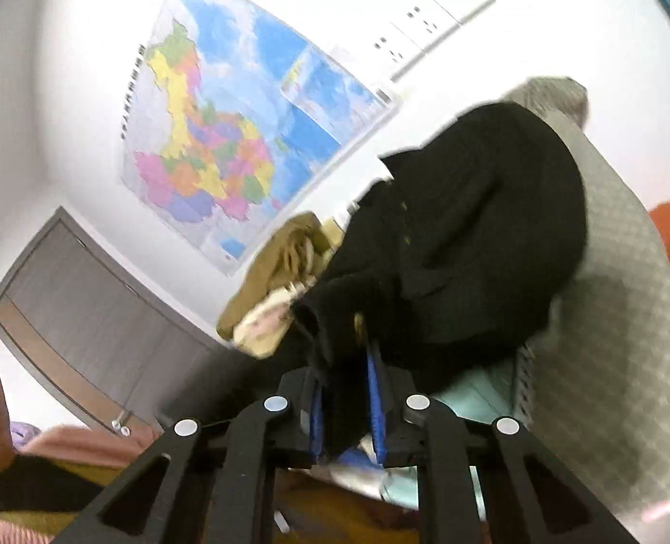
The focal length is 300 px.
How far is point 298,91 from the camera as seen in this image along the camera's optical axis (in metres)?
0.503

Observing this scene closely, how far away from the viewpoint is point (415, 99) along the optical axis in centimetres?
44.4

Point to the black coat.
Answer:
[468, 232]

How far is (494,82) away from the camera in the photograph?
36.3 cm

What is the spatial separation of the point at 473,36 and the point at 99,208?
1.673m

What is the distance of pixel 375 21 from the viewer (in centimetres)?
35.5

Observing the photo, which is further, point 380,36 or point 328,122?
point 328,122

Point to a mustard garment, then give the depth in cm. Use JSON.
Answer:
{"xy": [271, 270], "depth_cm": 64.9}

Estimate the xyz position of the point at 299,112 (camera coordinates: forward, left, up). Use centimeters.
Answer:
(53.9, 7.4, 32.5)

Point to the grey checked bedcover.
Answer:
(621,328)

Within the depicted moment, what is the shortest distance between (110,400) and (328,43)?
1.918m

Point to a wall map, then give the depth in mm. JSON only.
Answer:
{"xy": [227, 131], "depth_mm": 624}

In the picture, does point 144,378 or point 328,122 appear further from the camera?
point 144,378

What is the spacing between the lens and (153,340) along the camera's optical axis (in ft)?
4.895

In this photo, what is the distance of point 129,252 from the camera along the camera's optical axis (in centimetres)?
138.6

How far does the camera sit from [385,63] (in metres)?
0.411

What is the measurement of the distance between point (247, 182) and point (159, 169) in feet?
1.178

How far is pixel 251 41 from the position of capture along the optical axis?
1.427 ft

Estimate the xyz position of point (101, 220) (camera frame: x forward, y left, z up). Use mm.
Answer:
(1240, 1293, 285)

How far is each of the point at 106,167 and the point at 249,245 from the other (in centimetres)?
73.7
